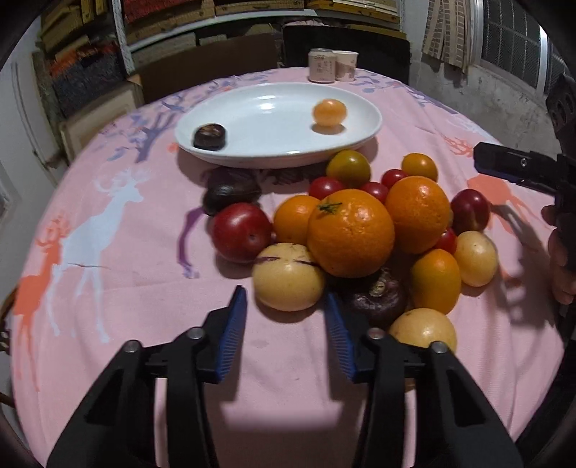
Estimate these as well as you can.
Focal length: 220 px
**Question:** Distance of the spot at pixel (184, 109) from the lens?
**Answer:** 38.2cm

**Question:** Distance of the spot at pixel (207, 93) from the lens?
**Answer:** 43.3cm

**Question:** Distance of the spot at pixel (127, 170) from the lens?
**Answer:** 24.2cm

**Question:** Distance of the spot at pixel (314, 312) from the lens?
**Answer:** 12.4cm

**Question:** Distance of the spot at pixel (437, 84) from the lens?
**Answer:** 103.2cm

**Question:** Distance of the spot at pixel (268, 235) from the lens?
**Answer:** 13.5cm

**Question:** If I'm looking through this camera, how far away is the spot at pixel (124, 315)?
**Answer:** 12.1cm

